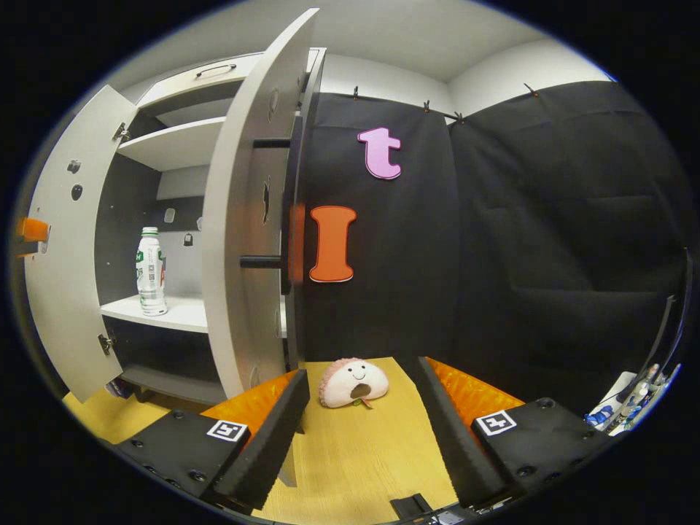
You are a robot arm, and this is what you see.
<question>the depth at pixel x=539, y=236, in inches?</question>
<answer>approximately 24.9in</answer>
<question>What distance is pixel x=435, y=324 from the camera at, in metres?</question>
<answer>approximately 0.940m</answer>
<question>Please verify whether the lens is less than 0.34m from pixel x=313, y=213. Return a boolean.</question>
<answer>false</answer>
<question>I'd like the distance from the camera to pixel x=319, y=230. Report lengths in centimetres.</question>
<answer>approximately 82.3cm</answer>
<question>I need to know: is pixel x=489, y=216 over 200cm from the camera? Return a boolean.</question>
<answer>false</answer>
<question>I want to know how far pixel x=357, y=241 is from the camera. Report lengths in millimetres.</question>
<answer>approximately 859mm</answer>
